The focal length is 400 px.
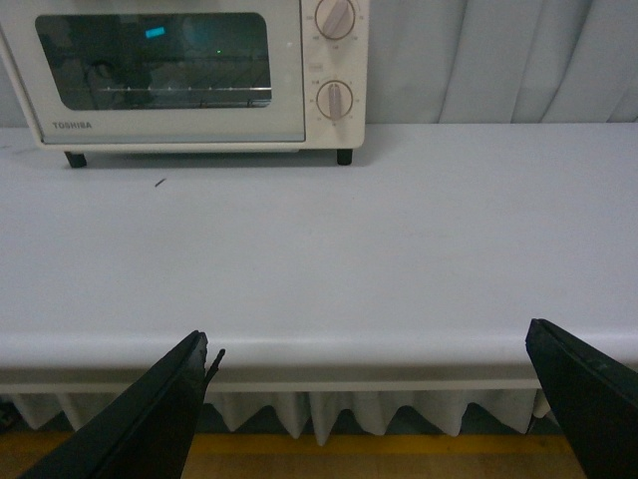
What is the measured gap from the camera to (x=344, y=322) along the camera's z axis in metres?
0.278

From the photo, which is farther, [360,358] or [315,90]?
[315,90]

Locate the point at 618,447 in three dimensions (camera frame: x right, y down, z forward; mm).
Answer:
(56, 38, 73)

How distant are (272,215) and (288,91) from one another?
14.5 cm

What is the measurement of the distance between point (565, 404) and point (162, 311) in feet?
0.859

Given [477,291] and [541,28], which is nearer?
[477,291]

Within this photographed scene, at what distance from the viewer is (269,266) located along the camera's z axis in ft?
1.081

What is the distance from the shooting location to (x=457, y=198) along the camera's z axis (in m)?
0.440

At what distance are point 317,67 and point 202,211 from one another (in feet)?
0.649

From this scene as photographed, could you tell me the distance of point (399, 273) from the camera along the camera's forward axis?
324 millimetres

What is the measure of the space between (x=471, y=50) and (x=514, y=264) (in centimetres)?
37.7

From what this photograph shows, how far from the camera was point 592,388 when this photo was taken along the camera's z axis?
0.256 feet

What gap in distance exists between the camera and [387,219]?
39.6 centimetres

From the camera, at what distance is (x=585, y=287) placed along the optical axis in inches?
12.02

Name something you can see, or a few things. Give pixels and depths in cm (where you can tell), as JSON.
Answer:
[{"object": "curtain", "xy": [478, 60], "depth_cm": 57.0}, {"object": "door", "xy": [170, 124], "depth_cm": 46.0}, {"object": "wire rack", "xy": [190, 92]}, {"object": "glass window", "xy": [151, 51]}]

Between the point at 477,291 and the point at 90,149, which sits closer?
the point at 477,291

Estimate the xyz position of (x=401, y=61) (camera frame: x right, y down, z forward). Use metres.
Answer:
(0.120, -0.269, 0.581)

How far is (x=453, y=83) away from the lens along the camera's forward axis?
590 mm
